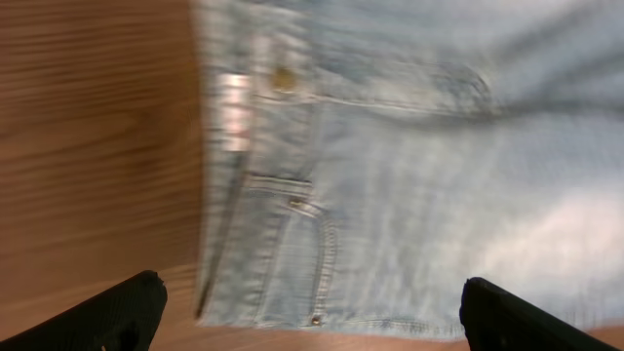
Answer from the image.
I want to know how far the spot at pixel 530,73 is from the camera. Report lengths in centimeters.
Approximately 25.4 cm
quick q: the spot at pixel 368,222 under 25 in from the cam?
Yep
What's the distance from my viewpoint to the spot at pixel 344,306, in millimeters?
Approximately 296 mm
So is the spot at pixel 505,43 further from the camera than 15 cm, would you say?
Yep
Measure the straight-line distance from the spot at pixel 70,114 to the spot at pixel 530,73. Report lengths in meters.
Approximately 0.342 m
